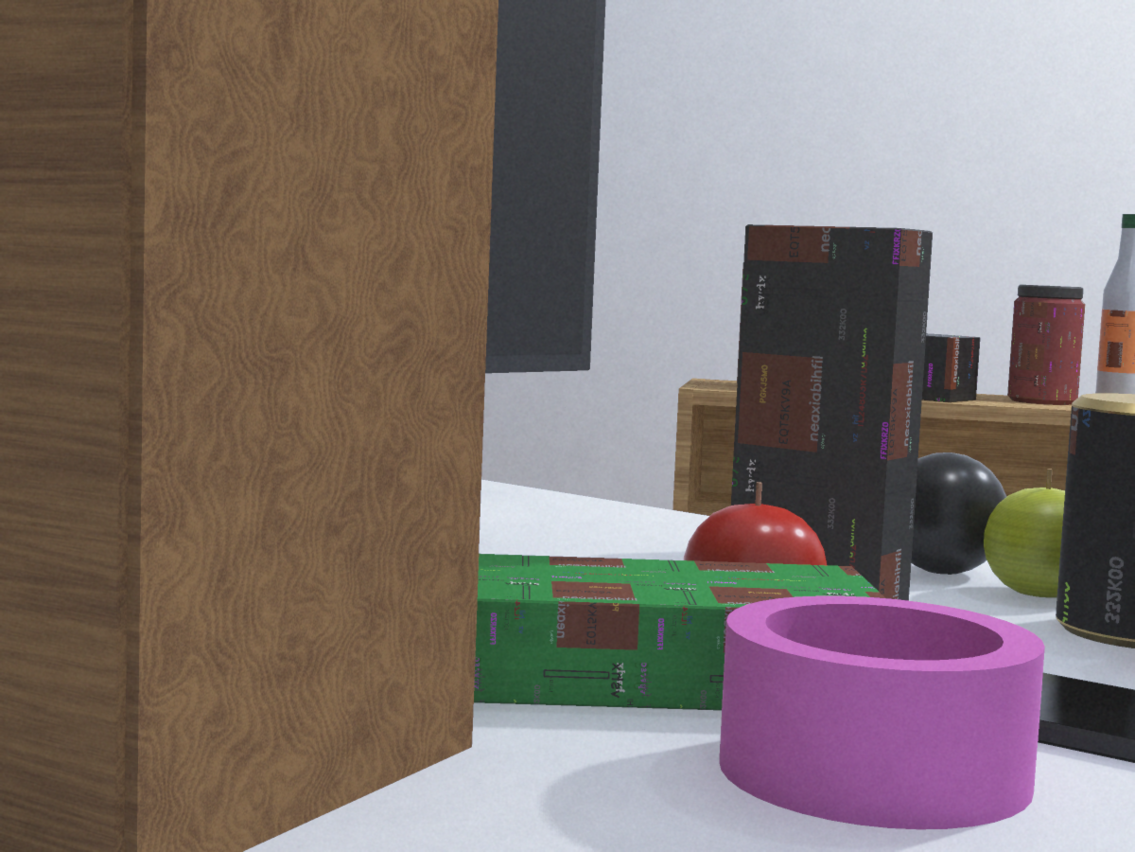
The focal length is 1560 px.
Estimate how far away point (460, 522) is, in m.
0.503
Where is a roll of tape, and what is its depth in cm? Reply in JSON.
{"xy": [881, 711], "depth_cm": 45.8}
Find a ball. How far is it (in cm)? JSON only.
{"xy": [952, 512], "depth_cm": 82.2}
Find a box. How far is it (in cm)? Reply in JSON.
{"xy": [835, 387], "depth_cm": 74.2}
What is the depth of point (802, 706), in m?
0.468
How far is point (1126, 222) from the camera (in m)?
1.881
